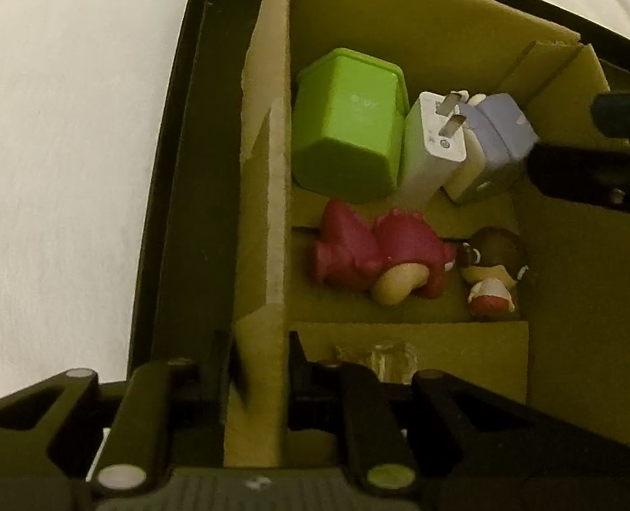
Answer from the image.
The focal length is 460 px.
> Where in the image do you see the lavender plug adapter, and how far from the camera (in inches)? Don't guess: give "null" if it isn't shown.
[498, 136], 8 in
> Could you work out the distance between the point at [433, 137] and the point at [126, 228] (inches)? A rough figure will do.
6 in.
